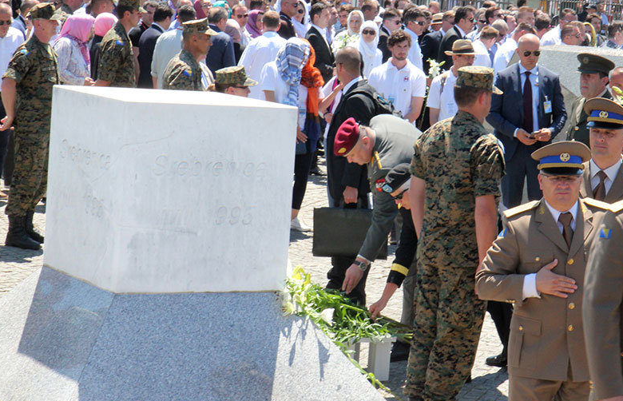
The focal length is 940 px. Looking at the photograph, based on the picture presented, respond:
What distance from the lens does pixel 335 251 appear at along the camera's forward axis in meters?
6.56

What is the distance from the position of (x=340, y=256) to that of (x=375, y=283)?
1.79 meters

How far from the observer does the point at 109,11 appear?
11.4 metres

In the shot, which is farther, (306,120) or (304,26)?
(304,26)

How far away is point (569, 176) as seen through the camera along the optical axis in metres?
4.44

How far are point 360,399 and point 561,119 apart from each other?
4852 millimetres

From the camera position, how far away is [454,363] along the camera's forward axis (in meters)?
5.04

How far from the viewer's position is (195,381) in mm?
5036

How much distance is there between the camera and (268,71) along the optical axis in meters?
9.95

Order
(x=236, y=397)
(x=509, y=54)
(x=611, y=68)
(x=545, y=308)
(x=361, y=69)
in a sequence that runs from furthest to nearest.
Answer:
1. (x=509, y=54)
2. (x=361, y=69)
3. (x=611, y=68)
4. (x=236, y=397)
5. (x=545, y=308)

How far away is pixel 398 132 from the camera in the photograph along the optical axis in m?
6.20

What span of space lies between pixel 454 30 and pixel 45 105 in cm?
822

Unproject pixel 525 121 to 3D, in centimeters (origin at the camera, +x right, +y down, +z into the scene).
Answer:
(208, -77, 918)

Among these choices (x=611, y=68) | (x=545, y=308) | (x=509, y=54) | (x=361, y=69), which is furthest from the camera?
(x=509, y=54)

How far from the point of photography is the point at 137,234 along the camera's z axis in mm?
5067

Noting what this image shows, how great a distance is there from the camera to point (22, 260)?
8348mm

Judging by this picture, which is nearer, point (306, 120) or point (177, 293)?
point (177, 293)

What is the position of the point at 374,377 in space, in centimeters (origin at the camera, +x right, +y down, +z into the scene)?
(40, 112, 598)

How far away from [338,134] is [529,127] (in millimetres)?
3728

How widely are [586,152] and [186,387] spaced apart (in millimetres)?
2376

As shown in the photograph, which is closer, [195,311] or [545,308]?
[545,308]

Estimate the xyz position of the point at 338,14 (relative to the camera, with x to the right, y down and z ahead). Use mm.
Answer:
(516, -3580, 18155)

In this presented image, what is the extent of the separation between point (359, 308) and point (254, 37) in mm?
8852
